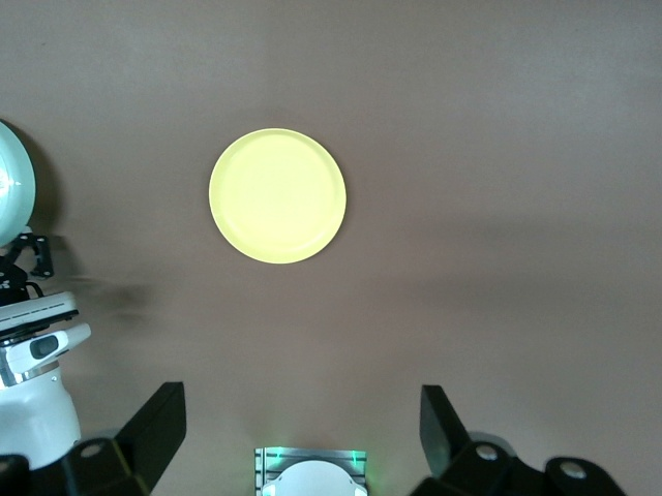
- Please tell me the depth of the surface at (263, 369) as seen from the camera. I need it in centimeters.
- 64 centimeters.
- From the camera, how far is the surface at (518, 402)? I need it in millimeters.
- 656 millimeters.
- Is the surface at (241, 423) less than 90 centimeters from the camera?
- Yes.
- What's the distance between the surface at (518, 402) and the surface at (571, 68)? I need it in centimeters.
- 51 centimeters.
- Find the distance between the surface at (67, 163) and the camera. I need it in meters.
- 0.54 meters.
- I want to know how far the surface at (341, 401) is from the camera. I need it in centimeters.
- 65 centimeters.
